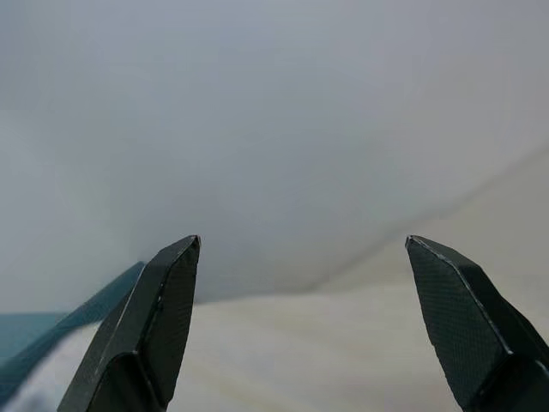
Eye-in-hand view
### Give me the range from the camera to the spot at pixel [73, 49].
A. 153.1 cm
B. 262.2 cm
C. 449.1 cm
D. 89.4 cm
D.

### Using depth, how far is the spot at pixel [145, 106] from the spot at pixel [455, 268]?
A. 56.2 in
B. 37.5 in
B.

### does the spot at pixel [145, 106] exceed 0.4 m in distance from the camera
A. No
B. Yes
B.

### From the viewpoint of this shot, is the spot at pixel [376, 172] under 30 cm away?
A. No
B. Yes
A.

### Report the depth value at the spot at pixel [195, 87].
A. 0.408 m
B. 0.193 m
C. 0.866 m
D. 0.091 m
C.

